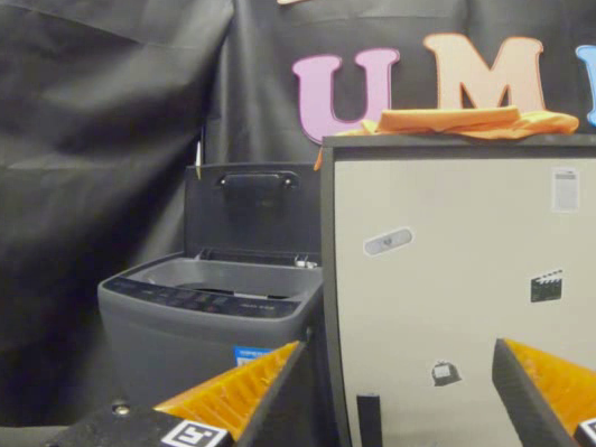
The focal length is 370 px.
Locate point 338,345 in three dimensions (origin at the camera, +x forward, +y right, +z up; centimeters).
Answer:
(40.9, 4.0, -16.4)

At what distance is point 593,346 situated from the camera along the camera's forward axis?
32.9cm

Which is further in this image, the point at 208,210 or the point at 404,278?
the point at 208,210

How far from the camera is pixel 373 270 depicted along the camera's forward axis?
1.289 ft

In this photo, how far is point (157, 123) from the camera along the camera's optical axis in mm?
865

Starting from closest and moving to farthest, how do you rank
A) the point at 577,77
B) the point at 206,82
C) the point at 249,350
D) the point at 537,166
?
1. the point at 537,166
2. the point at 249,350
3. the point at 577,77
4. the point at 206,82

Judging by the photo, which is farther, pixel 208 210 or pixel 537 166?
pixel 208 210

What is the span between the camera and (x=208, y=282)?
0.76 m

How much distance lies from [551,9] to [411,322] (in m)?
1.03

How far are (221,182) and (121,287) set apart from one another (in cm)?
33.8

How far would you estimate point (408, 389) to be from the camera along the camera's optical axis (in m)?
0.40

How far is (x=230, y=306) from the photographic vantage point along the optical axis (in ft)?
1.60

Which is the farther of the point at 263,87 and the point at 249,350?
the point at 263,87

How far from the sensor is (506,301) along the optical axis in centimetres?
35.7

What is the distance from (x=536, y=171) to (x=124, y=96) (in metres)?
0.86

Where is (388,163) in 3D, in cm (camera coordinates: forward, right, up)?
(38.0, 9.5, 7.5)

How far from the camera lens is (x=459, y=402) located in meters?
0.38

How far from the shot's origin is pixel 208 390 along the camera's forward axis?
109mm

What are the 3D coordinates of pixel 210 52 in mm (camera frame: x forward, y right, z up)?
(937, -288, 543)

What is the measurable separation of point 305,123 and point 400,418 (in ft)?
2.72

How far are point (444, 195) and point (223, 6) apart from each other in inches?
40.08

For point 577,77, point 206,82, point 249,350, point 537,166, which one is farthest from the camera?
point 206,82

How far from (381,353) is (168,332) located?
0.952 ft
